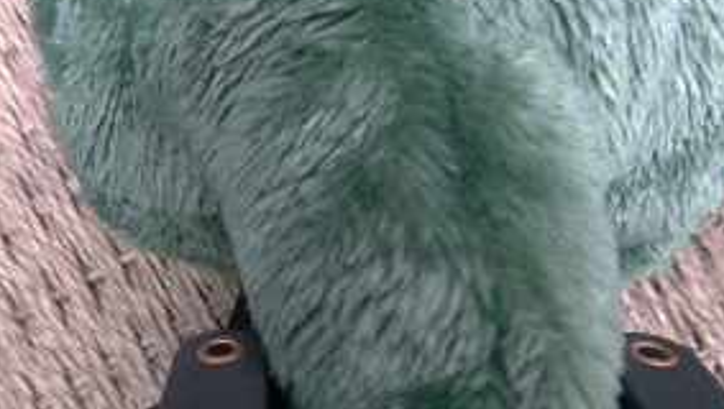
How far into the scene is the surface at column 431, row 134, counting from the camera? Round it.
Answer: Around 0.07 metres.
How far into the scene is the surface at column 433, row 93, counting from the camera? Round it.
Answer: Around 0.07 metres.
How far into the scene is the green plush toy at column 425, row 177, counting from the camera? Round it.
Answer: Around 0.06 metres.
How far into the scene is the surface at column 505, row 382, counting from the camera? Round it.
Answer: Around 0.06 metres.
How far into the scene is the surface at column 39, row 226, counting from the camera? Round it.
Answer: Around 0.15 metres.
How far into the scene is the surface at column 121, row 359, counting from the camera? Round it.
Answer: Around 0.15 metres.
